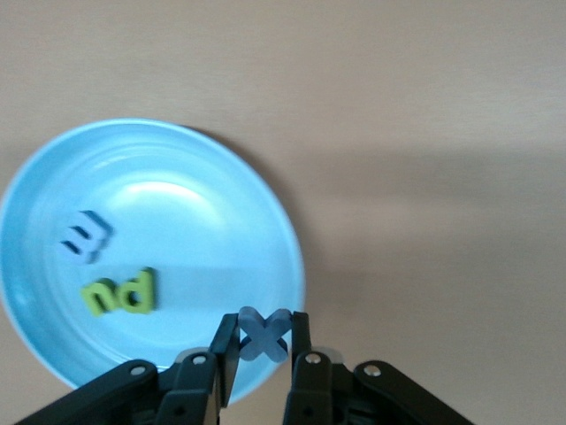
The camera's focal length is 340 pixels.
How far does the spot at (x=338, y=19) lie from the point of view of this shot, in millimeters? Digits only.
200
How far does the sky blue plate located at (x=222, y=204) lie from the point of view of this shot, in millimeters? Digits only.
222
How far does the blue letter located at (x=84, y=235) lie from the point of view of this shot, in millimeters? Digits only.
230
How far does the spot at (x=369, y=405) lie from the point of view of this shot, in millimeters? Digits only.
104
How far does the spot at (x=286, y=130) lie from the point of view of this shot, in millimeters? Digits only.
216
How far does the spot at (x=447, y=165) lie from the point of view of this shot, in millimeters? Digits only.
213
